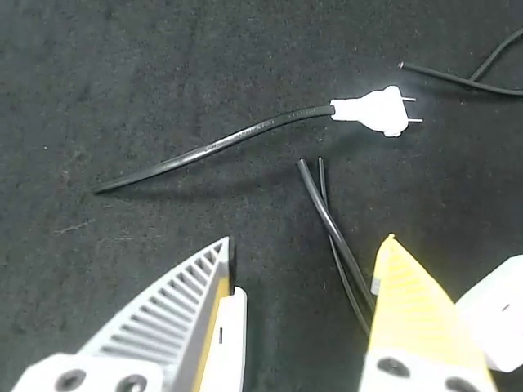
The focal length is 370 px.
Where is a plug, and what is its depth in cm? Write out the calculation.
Position in the image: (380, 110)
Endpoints: (370, 92), (380, 132)
Size in pixels = √((380 - 370)² + (132 - 92)²) = 41 px
Actual size ≈ 2.0 cm
Depth = focal length · actual size / size in pixels = 370 · 2.0 / 41 = 18.0 cm
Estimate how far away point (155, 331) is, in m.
0.086
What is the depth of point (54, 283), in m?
0.174
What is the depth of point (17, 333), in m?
0.168
